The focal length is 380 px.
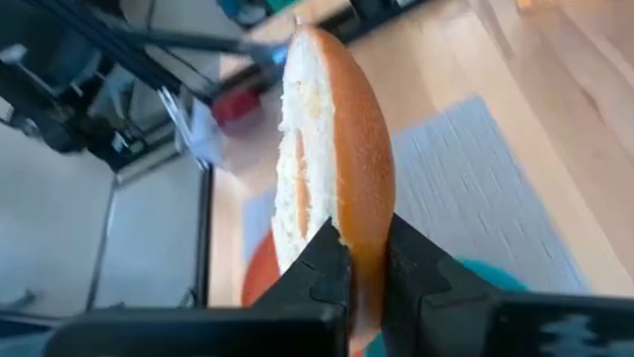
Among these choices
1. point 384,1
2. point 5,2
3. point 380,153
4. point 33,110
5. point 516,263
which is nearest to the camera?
point 380,153

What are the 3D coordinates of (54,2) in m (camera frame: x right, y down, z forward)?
(-0.363, -0.242, 0.507)

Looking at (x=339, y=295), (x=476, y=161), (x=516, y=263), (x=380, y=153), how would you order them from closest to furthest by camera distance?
1. (x=339, y=295)
2. (x=380, y=153)
3. (x=516, y=263)
4. (x=476, y=161)

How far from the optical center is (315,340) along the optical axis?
0.036 m

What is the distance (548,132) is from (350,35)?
0.344 meters

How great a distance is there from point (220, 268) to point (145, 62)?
1.159 feet

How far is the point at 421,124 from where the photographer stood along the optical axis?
484 millimetres

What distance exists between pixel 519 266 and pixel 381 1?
1.388 ft

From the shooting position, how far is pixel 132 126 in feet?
2.713

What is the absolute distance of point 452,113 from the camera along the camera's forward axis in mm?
466

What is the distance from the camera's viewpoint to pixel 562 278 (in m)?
0.337

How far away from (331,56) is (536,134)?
37.9 cm

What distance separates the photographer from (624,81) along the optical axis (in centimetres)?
38.0

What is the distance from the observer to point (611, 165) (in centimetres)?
35.5

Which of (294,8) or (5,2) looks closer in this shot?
(294,8)

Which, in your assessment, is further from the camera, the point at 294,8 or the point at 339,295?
the point at 294,8

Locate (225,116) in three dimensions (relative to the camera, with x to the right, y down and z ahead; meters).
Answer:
(-0.156, -0.107, 0.644)

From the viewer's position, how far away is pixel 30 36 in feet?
7.564

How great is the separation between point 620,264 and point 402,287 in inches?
13.87

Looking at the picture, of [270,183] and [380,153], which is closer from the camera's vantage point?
[380,153]

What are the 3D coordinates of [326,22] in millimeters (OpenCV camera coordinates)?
(17, -271, 654)

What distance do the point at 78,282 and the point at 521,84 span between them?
2.687 meters

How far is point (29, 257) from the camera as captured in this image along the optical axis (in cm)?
268.0
